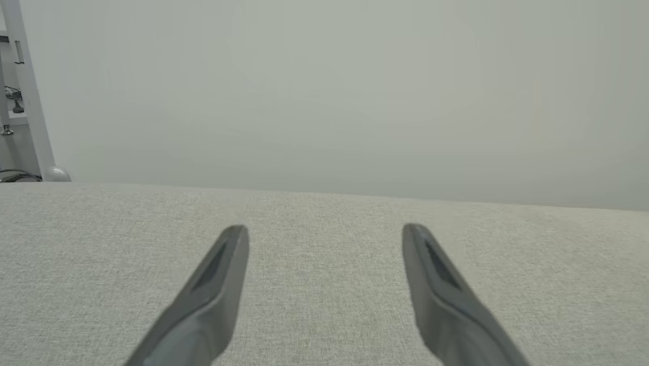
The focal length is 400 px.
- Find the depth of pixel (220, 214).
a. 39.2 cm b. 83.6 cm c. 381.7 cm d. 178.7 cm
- a
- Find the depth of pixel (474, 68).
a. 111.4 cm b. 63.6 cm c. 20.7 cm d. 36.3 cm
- b
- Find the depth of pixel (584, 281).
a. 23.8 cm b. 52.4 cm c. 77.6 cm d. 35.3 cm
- d
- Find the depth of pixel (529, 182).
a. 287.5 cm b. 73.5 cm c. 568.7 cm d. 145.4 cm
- b
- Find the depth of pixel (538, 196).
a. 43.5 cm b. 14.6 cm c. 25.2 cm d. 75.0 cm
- d
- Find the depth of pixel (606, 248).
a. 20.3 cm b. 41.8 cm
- b
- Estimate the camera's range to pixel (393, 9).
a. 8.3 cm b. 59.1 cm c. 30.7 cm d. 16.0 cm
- b
